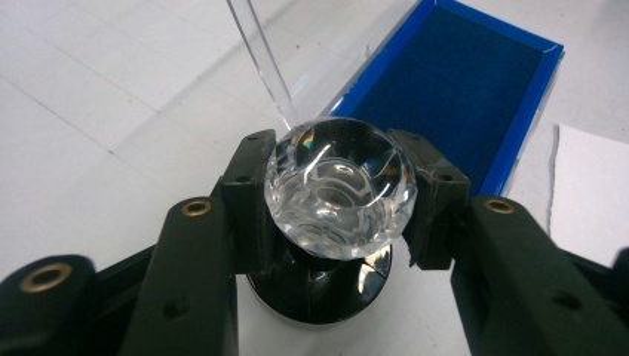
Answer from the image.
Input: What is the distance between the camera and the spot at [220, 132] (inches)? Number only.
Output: 6.4
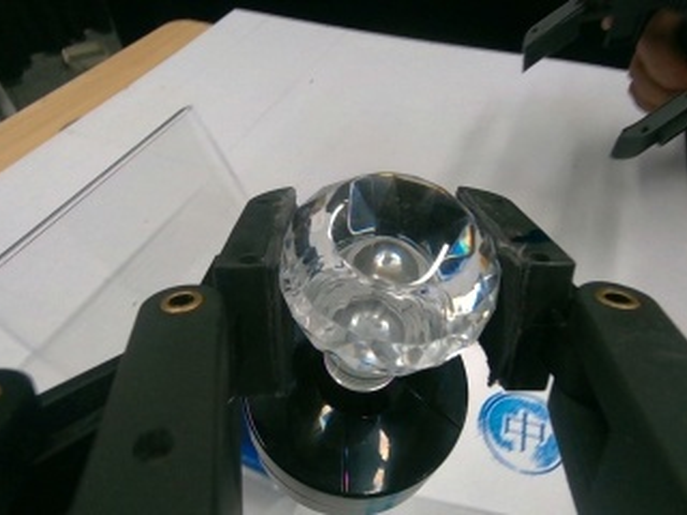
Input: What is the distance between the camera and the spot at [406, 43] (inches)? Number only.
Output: 19.9
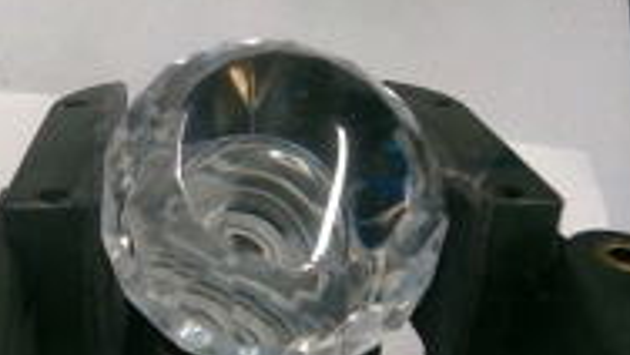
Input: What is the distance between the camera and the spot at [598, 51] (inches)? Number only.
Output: 6.9
